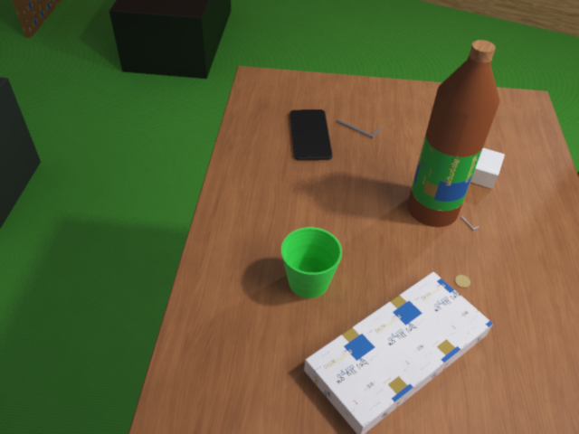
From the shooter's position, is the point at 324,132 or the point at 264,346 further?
the point at 324,132

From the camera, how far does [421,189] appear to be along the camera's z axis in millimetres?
907

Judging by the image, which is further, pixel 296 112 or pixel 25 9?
pixel 25 9

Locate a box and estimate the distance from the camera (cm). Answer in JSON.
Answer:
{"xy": [395, 351], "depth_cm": 74.7}

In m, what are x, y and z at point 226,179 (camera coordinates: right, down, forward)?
(-0.112, -0.067, 1.006)

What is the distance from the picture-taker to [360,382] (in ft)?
2.348

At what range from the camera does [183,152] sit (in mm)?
2447

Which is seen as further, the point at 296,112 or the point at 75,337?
the point at 75,337

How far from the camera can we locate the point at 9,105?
6.883ft

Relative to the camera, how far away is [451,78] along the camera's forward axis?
2.567 ft

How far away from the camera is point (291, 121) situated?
111.2 centimetres

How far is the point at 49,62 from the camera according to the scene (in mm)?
2887

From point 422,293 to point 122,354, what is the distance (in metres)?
1.251

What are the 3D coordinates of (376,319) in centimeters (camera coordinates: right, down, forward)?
(12.1, 14.2, 77.9)

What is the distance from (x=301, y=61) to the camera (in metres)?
2.963

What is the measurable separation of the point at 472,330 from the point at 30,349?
1499mm

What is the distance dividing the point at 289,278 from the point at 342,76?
1.942ft

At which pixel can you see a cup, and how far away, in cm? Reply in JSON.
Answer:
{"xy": [310, 259], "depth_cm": 86.5}

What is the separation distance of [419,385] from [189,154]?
1.879 meters
